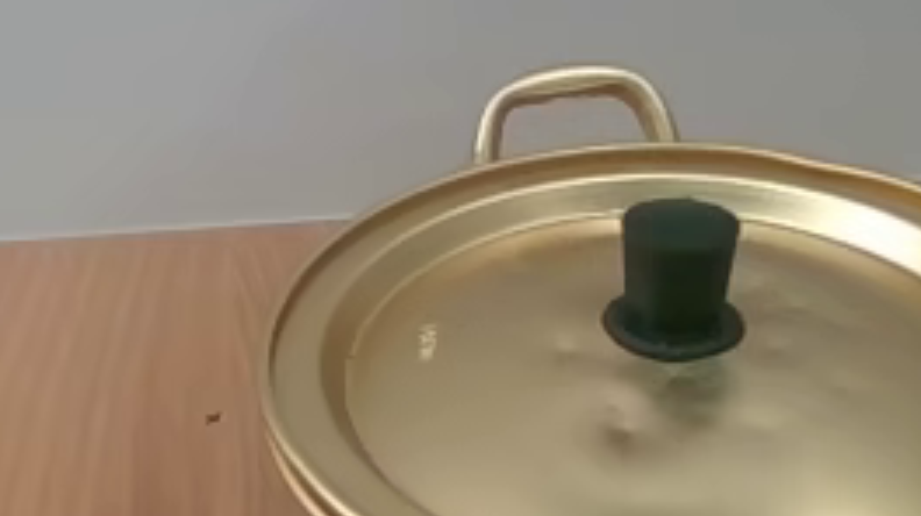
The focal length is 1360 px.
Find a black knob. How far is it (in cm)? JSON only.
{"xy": [682, 280], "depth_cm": 25.8}
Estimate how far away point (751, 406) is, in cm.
24.7
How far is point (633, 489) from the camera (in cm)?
23.4
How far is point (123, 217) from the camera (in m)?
0.487
